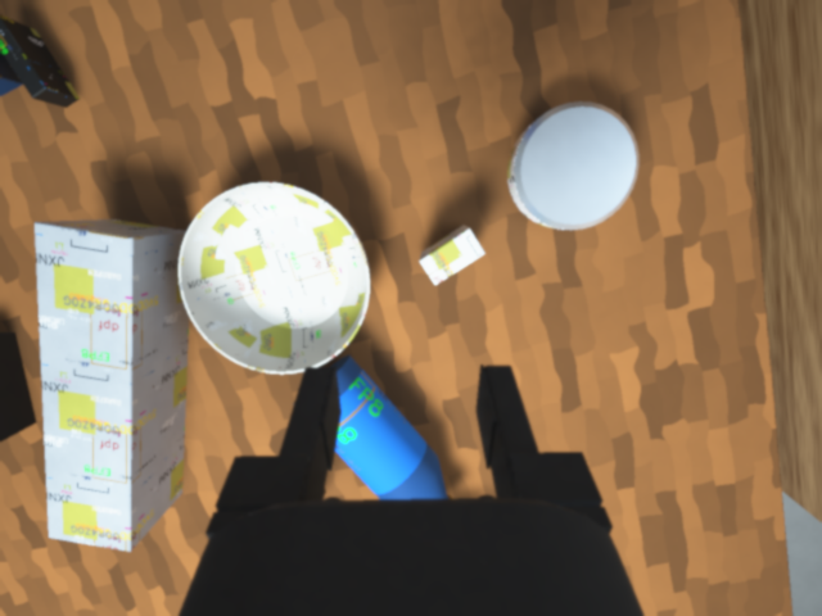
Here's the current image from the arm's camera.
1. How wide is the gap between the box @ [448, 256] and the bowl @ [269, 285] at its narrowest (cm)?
3.7
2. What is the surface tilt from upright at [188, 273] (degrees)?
8
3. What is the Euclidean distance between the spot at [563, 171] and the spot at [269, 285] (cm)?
24.0
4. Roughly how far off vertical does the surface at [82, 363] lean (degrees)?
90
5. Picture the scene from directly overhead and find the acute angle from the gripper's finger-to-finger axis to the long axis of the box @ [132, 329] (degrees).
81
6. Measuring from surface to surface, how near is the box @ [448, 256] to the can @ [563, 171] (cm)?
4.2
